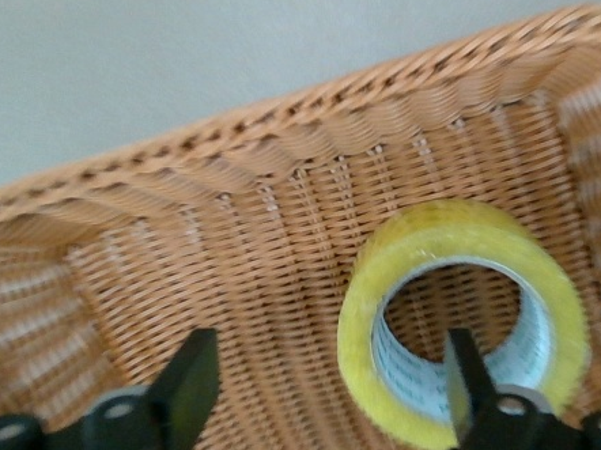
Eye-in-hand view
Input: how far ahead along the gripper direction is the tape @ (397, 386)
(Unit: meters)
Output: 0.081 meters
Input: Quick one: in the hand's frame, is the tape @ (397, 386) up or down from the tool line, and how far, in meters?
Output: 0.057 meters down
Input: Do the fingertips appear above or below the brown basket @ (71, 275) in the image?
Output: Below
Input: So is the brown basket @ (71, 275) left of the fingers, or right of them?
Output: Left
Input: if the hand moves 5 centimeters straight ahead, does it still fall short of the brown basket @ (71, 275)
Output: Yes
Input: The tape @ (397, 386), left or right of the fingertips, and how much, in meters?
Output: 0.026 meters right
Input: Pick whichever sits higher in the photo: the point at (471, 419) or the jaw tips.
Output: The jaw tips
